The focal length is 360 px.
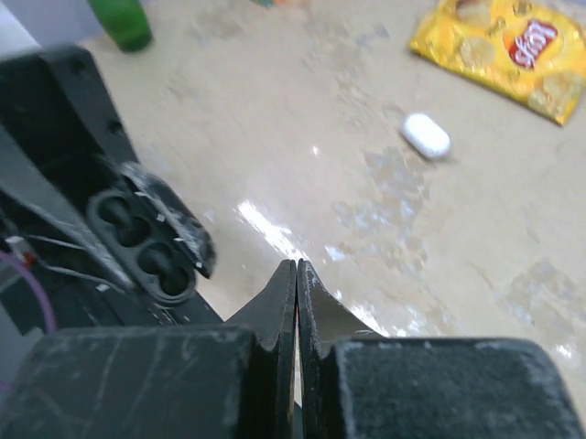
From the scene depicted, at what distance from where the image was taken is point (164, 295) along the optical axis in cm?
16.8

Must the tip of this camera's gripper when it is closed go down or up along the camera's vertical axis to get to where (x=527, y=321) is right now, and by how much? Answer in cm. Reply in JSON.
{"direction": "down", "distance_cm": 8.2}

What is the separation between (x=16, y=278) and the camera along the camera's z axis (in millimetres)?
411

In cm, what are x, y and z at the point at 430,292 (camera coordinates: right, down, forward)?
(14.1, 7.2, 38.7)

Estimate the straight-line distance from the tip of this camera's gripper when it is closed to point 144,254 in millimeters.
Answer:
76

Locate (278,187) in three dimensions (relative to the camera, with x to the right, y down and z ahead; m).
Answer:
(-0.027, -0.048, 0.450)

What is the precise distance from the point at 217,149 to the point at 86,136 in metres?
0.292

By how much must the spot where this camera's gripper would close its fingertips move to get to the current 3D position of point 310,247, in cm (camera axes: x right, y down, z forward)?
(1.3, 0.8, 26.6)

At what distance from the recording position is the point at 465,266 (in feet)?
1.300

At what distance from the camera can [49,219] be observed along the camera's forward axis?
16.5cm

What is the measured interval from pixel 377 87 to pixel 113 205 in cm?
42.8

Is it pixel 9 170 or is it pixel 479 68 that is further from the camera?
pixel 479 68

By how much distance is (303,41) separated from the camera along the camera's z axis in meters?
0.551

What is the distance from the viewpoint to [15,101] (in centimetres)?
17.3

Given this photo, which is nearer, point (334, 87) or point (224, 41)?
point (334, 87)

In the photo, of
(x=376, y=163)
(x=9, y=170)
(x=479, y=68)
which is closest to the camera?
(x=9, y=170)

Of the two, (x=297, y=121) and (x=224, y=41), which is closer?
(x=297, y=121)

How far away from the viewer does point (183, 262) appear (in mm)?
175

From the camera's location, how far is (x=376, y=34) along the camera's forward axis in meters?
0.548

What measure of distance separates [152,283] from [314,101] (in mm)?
400

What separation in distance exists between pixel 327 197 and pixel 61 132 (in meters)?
0.297

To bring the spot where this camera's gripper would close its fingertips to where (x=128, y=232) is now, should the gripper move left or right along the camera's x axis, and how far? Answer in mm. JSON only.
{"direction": "left", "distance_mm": 81}

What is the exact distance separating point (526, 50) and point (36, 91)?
1.853ft

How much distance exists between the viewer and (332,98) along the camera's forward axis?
0.502m

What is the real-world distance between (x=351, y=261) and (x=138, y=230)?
0.272m

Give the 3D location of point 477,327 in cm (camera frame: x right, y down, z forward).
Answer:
(18.3, 10.6, 37.0)

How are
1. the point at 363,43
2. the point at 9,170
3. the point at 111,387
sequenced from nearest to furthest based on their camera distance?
the point at 111,387 < the point at 9,170 < the point at 363,43
